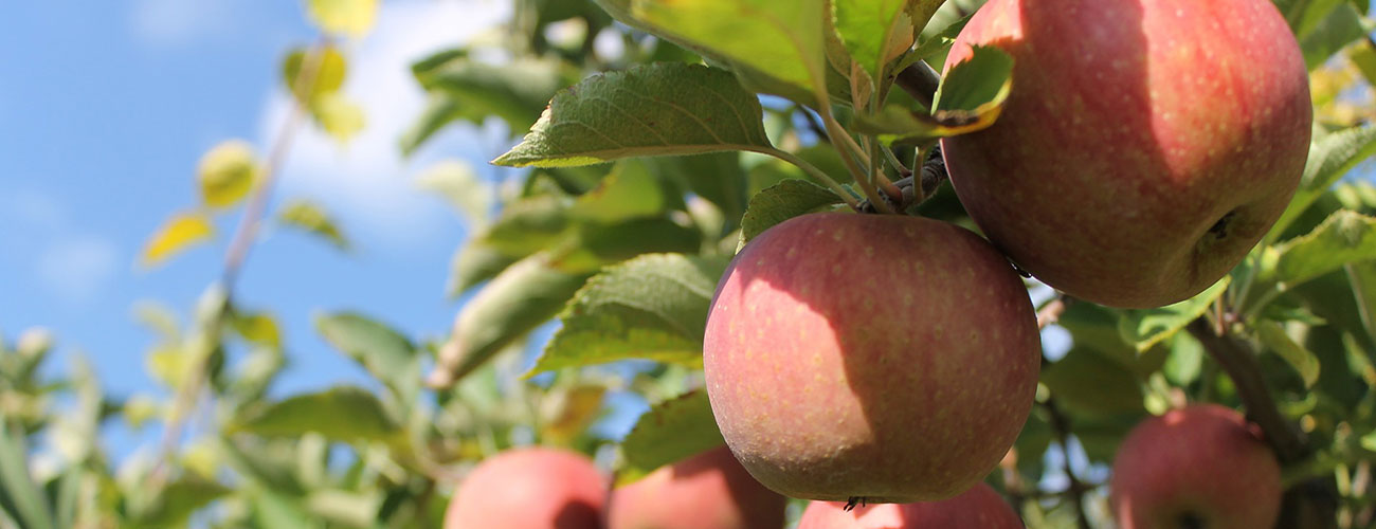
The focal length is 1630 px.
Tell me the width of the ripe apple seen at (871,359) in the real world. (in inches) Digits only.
3.0
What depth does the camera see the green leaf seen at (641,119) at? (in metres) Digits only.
0.388
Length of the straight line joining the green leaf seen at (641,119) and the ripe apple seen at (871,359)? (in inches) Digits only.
3.2
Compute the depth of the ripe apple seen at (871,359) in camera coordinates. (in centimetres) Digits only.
36.2
